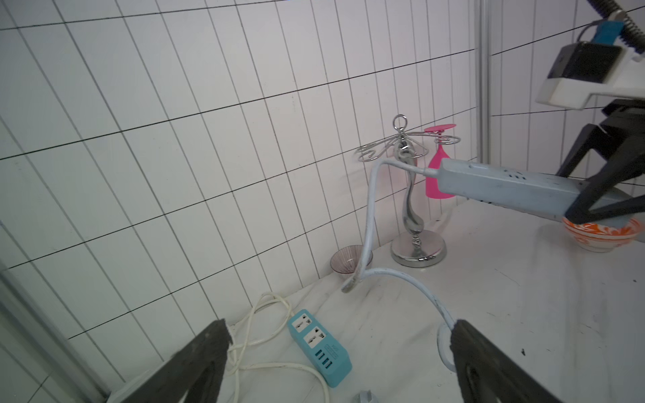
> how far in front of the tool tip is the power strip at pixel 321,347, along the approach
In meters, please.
0.186 m forward.
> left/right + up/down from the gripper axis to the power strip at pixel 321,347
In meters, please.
0.022 m left, then 0.306 m down.
